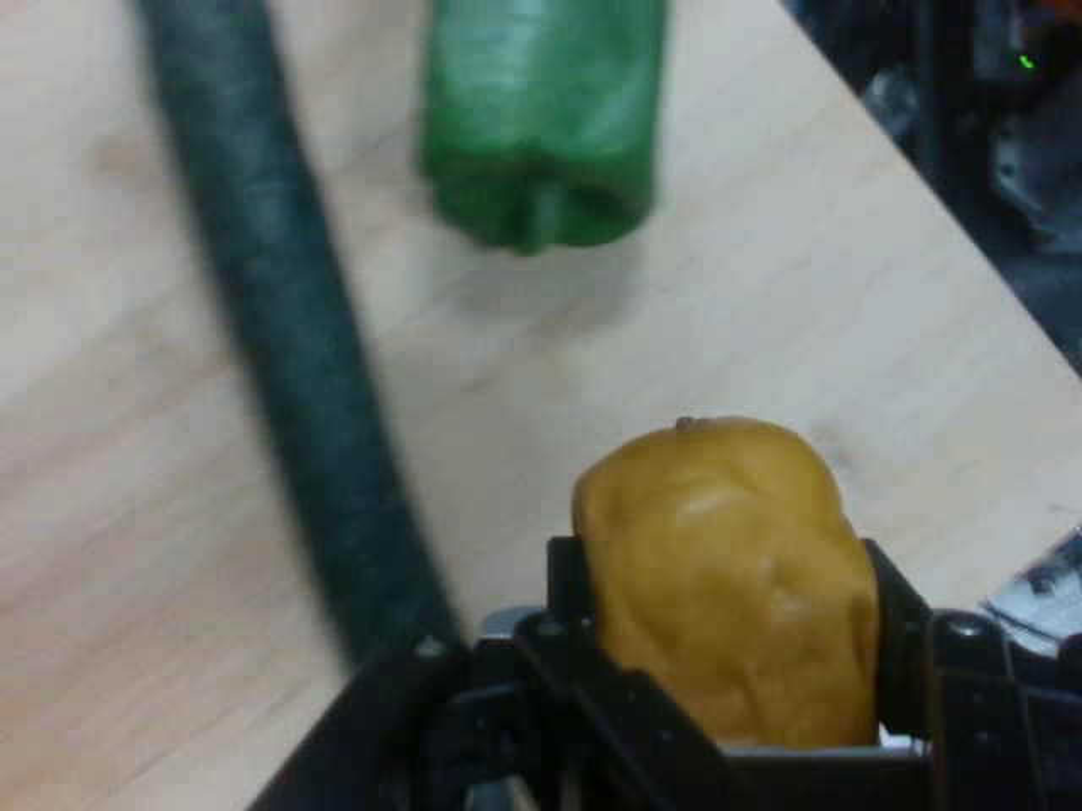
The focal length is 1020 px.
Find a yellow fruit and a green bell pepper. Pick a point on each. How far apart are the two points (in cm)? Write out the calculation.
Yellow fruit: pixel (734, 578), depth ≈ 14.8 cm
Green bell pepper: pixel (538, 136), depth ≈ 25.8 cm
Offset in the image plane ≈ 9.7 cm
Depth offset = 25.8 − 14.8 = 11.0 cm
Total distance = √(offset in the image plane² + depth offset²) = √(9.7² + 11.0²) = 14.7 cm
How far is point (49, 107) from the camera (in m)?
0.32
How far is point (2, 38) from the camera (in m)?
0.33
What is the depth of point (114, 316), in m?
0.32
